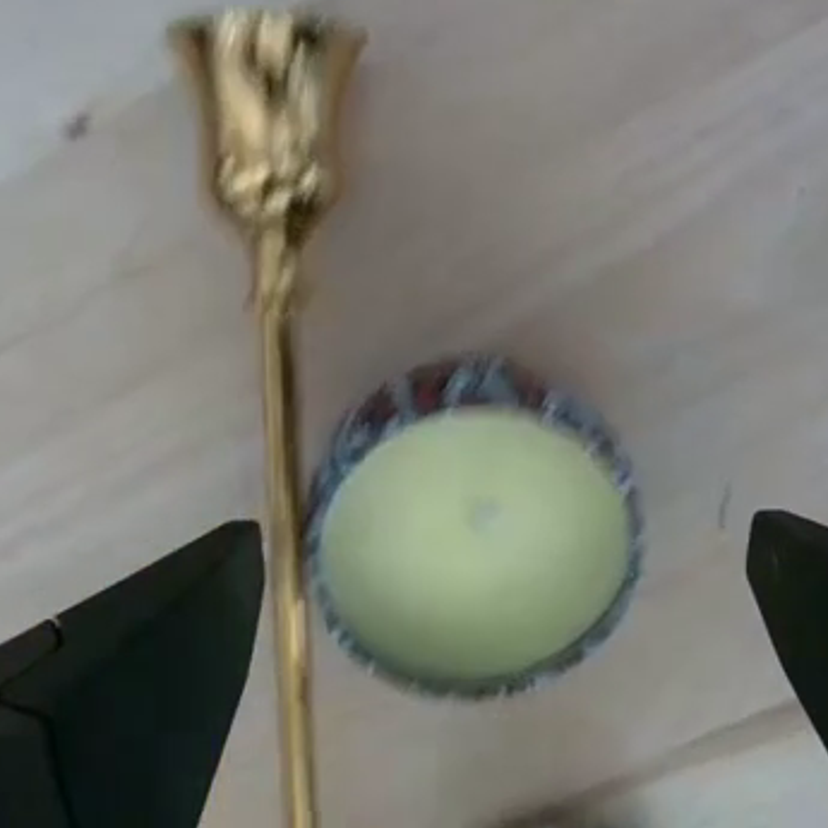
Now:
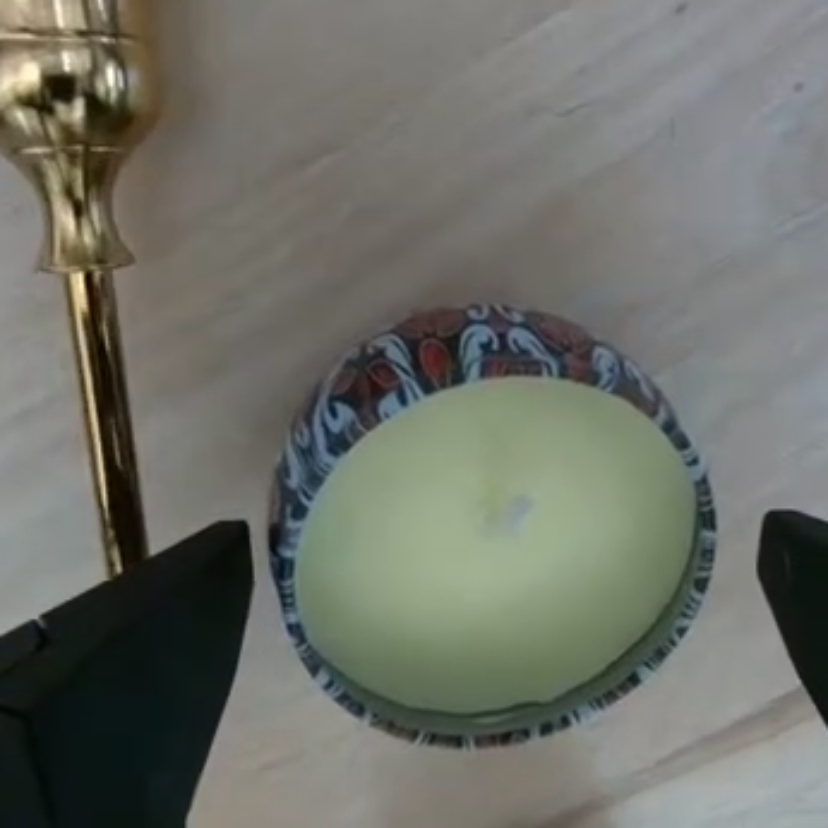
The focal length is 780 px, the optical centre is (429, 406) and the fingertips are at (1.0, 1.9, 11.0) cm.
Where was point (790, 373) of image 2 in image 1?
[795, 414]
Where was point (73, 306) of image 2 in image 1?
[266, 333]
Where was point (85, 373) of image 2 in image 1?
[270, 381]
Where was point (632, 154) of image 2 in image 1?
[662, 240]
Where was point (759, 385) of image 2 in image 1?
[768, 423]
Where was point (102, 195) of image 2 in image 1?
[294, 258]
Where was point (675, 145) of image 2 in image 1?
[698, 233]
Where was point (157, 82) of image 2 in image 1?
[338, 182]
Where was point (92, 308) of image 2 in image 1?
[283, 334]
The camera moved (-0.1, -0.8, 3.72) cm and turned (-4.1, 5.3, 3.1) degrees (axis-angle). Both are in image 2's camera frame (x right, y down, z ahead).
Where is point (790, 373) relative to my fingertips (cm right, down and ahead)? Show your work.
In image 1: (795, 414)
Lens distortion: small
Corrected for the turn = (795, 414) rotated by (4.1, -5.3, -3.1) degrees = (710, 342)
Disparity in x = 710 - 790 = -80 px
Pixels from centre = 710 - 429 = 281 px
Depth = (focal length * move right - pixels from centre * move ahead) / disparity = (780 * (-0.1) - 281 * 3.72) / (-80) = (-78 - 1045.32) / (-80) = -1123.32 / (-80) = 14.0 cm
Right of the camera = (x - centre x) * depth / focal length = (790 - 429) * 14.0 / 780 = 6.5 cm
Down from the camera = (y - centre y) * depth / focal length = (373 - 406) * 14.0 / 780 = -0.6 cm
Offset = (right, down, depth) - fingertips = (6.5, -0.6, 14.0) - (1.0, 1.9, 11.0) = (5.5, -2.5, 3.0) cm
Would the fingertips close on that exact spot? no
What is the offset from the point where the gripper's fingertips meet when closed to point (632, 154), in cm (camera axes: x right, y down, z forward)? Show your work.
In image 1: (662, 240)
Lens distortion: small
Corrected for the turn = (662, 240) rotated by (4.1, -5.3, -3.1) degrees = (578, 175)
Disparity in x = 578 - 632 = -54 px
Pixels from centre = 578 - 429 = 149 px
Depth = (focal length * move right - pixels from centre * move ahead) / disparity = (780 * (-0.1) - 149 * 3.72) / (-54) = (-78 - 554.28) / (-54) = -632.28 / (-54) = 11.7 cm
Right of the camera = (x - centre x) * depth / focal length = (632 - 429) * 11.7 / 780 = 3.0 cm
Down from the camera = (y - centre y) * depth / focal length = (154 - 406) * 11.7 / 780 = -3.8 cm
Offset = (right, down, depth) - fingertips = (3.0, -3.8, 11.7) - (1.0, 1.9, 11.0) = (2.0, -5.7, 0.7) cm
Would the fingertips close on that exact spot? no
